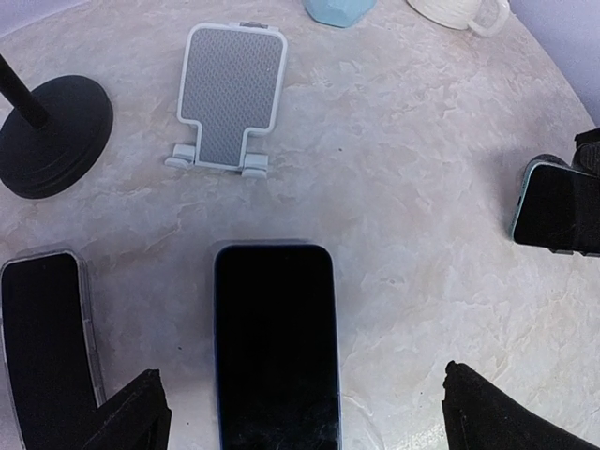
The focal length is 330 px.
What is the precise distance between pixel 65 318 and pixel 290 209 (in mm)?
164

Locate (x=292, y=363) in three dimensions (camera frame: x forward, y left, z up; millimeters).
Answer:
(179, 5, -79)

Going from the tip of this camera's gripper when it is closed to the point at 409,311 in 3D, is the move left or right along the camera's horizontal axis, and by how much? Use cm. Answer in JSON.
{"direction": "right", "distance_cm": 7.1}

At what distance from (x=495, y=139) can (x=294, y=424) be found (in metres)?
0.30

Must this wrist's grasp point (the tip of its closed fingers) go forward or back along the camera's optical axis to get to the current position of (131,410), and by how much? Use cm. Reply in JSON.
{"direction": "back", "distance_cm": 2.4}

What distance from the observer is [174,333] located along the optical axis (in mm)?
183

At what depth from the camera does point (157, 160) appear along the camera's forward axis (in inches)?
8.60

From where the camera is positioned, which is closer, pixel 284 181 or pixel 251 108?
pixel 251 108

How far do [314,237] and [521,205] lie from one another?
16.7 cm

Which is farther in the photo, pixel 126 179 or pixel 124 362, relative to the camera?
pixel 126 179

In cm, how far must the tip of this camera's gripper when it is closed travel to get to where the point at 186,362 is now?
11.3

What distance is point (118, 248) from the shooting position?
0.19 metres

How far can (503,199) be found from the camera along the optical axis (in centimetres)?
25.4

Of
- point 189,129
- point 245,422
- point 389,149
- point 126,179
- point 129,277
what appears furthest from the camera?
point 389,149

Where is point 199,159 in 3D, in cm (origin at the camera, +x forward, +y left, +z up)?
(21.4, 6.9, 4.4)

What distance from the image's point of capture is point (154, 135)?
225 millimetres

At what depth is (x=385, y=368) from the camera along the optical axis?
7.63 inches

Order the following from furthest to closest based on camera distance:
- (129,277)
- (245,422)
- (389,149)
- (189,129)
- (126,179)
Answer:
1. (389,149)
2. (189,129)
3. (126,179)
4. (129,277)
5. (245,422)

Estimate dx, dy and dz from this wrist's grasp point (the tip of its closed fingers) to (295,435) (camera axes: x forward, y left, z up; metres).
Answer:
(0.071, 0.004, -0.070)

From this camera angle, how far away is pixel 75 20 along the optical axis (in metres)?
0.26

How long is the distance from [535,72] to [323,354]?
1.498 ft

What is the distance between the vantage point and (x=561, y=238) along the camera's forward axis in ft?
0.73

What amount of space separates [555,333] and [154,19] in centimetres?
48.4

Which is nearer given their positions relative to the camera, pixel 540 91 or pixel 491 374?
pixel 491 374

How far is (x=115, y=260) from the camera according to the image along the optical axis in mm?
191

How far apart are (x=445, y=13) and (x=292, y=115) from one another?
0.837ft

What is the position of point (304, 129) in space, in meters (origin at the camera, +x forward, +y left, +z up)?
(0.244, -0.003, 0.073)
